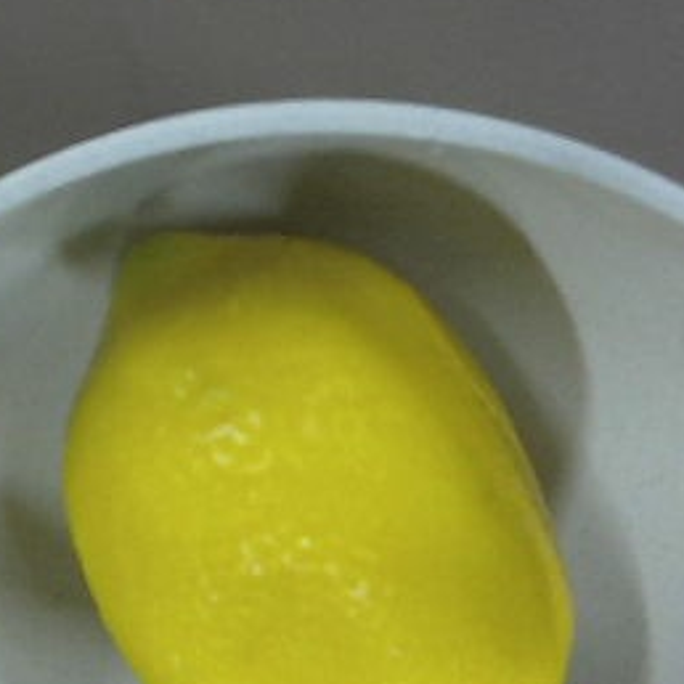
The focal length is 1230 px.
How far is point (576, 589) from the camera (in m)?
0.20
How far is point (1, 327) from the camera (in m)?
0.19
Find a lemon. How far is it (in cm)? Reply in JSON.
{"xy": [314, 518], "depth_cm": 14.6}
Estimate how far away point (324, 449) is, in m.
0.15
